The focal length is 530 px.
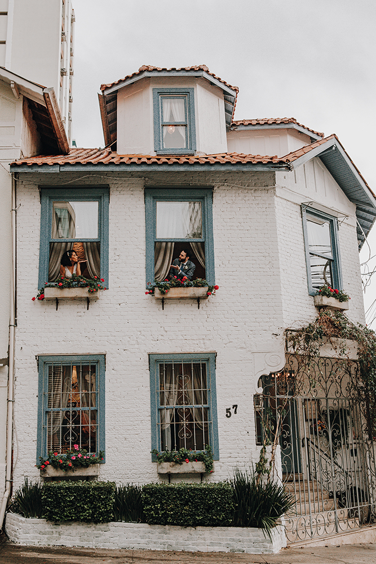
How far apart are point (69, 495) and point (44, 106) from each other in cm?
766

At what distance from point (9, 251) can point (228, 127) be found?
6915 mm

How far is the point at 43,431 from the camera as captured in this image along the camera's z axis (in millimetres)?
9508

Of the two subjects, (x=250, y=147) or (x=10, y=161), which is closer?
(x=10, y=161)

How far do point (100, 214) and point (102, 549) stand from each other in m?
6.07

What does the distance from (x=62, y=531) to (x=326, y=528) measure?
5111 mm

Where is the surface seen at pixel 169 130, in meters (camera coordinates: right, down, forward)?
(-0.43, -3.52, 12.17)

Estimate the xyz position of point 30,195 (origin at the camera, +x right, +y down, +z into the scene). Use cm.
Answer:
(-313, -172, 1043)

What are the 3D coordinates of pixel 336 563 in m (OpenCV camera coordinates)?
(2.42, 4.59, 8.56)

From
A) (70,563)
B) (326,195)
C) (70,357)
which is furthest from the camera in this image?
(326,195)

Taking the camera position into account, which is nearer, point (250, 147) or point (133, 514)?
point (133, 514)

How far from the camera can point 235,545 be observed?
8.69 m

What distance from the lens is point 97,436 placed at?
9.52 meters

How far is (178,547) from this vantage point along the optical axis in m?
8.67

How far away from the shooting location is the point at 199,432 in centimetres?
969

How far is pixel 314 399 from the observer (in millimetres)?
10469

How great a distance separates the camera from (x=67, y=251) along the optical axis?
10.4 meters

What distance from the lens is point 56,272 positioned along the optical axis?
33.8ft

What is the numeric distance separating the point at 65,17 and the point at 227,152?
289 inches

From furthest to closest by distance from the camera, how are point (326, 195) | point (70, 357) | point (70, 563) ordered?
point (326, 195) → point (70, 357) → point (70, 563)

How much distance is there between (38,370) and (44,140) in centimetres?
578

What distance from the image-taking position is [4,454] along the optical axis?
30.7ft
